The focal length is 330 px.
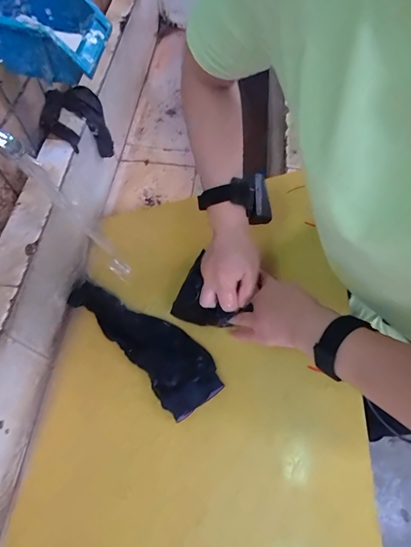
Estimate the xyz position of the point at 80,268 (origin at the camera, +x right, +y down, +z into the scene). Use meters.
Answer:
(-0.249, -0.010, 0.656)

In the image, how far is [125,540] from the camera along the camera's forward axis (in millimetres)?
393

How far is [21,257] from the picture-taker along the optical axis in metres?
0.488

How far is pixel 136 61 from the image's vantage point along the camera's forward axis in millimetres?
970

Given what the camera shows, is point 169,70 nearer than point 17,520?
No

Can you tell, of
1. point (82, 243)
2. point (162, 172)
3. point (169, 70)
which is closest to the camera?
point (82, 243)

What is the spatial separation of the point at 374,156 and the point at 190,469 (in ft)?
1.330

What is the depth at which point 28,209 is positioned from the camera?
527mm

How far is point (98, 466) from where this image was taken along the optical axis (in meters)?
0.454

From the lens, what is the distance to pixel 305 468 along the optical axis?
38.0cm

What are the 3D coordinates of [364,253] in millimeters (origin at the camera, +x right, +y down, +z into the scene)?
(127, -16, 262)

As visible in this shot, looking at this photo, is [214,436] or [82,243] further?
[82,243]

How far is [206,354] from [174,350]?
2.10 inches

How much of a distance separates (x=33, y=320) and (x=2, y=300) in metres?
0.070

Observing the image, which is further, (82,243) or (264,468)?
(82,243)

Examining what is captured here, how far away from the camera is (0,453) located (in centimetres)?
45.9

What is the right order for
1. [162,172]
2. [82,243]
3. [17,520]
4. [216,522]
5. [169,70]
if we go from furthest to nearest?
[169,70]
[162,172]
[82,243]
[17,520]
[216,522]

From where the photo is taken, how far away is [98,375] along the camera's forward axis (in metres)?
0.549

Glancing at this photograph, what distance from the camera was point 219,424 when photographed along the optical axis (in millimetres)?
428

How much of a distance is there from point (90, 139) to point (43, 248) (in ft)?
0.875

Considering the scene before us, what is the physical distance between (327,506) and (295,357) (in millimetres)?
162

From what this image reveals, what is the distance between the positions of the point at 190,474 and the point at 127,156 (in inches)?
28.81

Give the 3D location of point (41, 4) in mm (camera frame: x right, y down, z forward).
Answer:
(-239, -393, 480)
